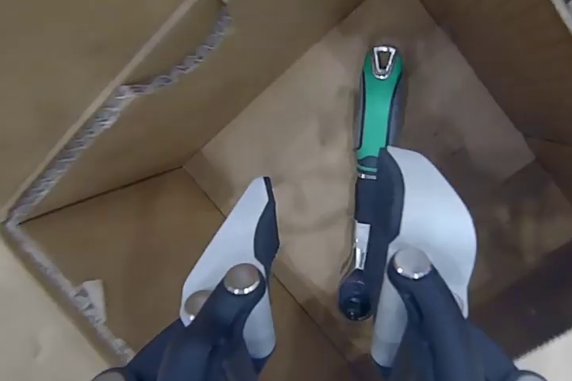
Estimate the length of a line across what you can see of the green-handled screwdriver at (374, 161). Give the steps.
Physical size ~ 20.2 cm
Edges: (359, 320), (386, 44)
Size in pixels = sqrt((386 - 359)**2 + (320 - 44)**2) = 277 px
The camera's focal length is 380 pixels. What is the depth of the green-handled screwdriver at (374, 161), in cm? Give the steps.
Depth = focal length * physical size / size in pixels = 380 * 20.2 / 277 = 27.7 cm
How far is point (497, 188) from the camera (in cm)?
28.6
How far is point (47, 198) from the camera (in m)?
0.17
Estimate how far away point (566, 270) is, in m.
0.26
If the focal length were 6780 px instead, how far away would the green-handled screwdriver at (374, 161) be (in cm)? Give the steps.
Depth = focal length * physical size / size in pixels = 6780 * 20.2 / 277 = 494.4 cm
